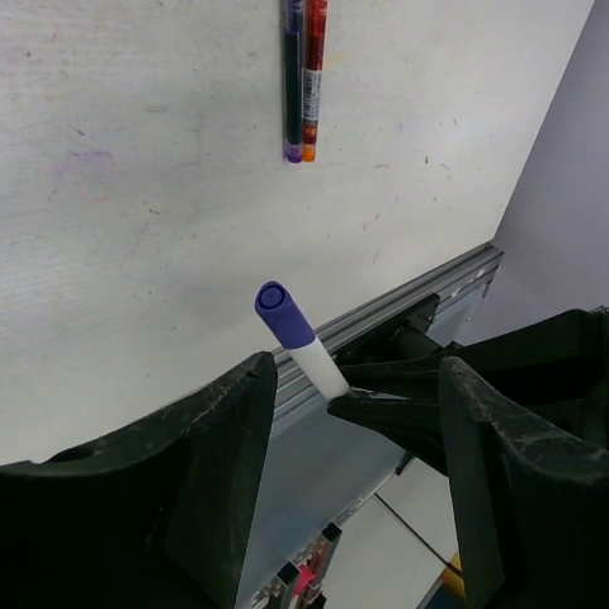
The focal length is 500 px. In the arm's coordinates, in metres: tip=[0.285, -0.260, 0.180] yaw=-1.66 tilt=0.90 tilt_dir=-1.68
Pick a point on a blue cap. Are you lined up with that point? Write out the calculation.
Blue cap: pixel (277, 310)
Where the gripper would land, going straight down: (274, 308)
Offset right in the image ≈ 0.000 m
Offset up in the image ≈ 0.000 m
Image right, in the arm's axes = (cos(yaw), sin(yaw)) = (cos(-1.66), sin(-1.66)) = (-0.089, -0.996)
Image up, in the arm's axes = (-sin(yaw), cos(yaw)) = (0.996, -0.089)
Move = offset right × image right + offset up × image up = 0.000 × (-0.089, -0.996) + 0.000 × (0.996, -0.089) = (0.000, 0.000) m
Target = tip + move = (0.285, -0.260) + (0.000, 0.000) = (0.285, -0.260) m
Distance to move = √(0.000² + 0.000²) = 0.000 m
Lined up (within 0.02 m)? 0.000 < 0.02, so yes
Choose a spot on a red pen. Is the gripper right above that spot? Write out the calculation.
Red pen: pixel (314, 26)
Where the gripper would land, going straight down: (274, 308)
Offset right in the image ≈ 0.143 m
Offset up in the image ≈ 0.013 m
Image right, in the arm's axes = (cos(yaw), sin(yaw)) = (cos(-1.66), sin(-1.66)) = (-0.089, -0.996)
Image up, in the arm's axes = (-sin(yaw), cos(yaw)) = (0.996, -0.089)
Move = offset right × image right + offset up × image up = 0.143 × (-0.089, -0.996) + 0.013 × (0.996, -0.089) = (0.000, -0.144) m
Target = tip + move = (0.285, -0.260) + (0.000, -0.144) = (0.285, -0.404) m
Distance to move = √(0.000² + (-0.144)²) = 0.144 m
Lined up (within 0.02 m)? 0.144 ≥ 0.02, so no
